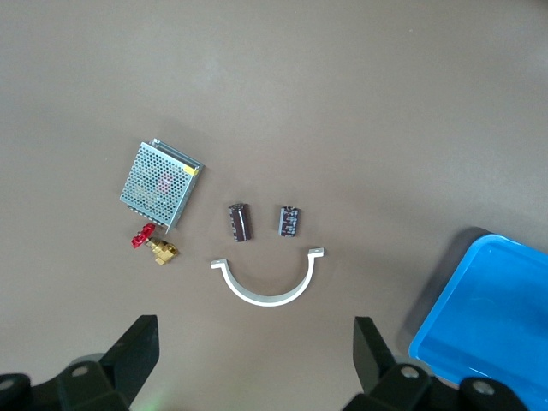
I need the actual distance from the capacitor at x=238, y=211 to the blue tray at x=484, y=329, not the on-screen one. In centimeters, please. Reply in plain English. The real-world distance between the capacitor at x=238, y=211 and the blue tray at x=484, y=329 is approximately 47.7 centimeters.
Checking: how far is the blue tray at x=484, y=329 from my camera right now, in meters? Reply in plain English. The blue tray at x=484, y=329 sits 0.578 meters from the camera.
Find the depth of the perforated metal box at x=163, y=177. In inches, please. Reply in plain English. The z-distance from the camera to the perforated metal box at x=163, y=177 is 21.6 inches.
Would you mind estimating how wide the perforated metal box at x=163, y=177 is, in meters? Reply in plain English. The perforated metal box at x=163, y=177 has a width of 0.106 meters.
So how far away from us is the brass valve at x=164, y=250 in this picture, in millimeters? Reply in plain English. In this image, the depth of the brass valve at x=164, y=250 is roughly 591 millimeters.
